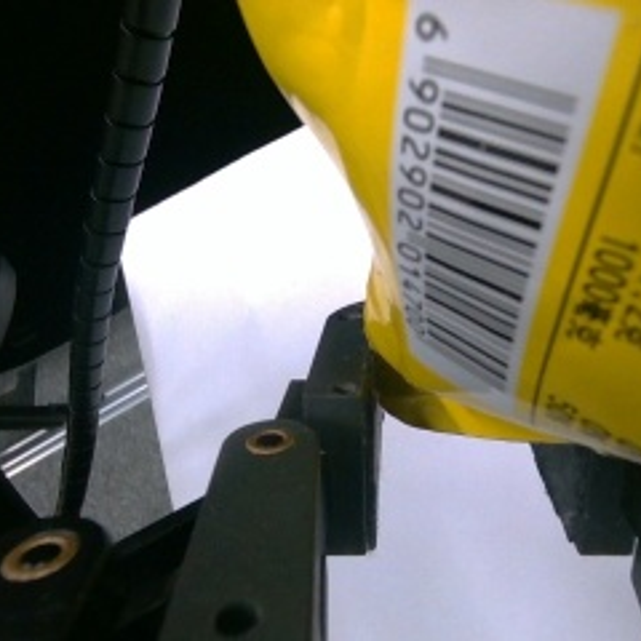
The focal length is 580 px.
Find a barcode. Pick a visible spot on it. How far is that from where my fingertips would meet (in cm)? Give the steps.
Where the fingertips would meet: pixel (453, 353), depth ≈ 11.2 cm
Barcode: pixel (500, 137), depth ≈ 5.9 cm
Forward = object depth - fingertip depth = 5.9 - 11.2 = -5.3 cm
Right of the fingertips ≈ 0.1 cm
Down from the fingertips ≈ -2.5 cm
Distance = √(forward² + right² + down²) = √((-5.3)² + 0.1² + (-2.5)²) = 5.9 cm
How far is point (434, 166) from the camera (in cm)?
6.6
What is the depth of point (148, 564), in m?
0.066
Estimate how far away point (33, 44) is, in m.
0.862
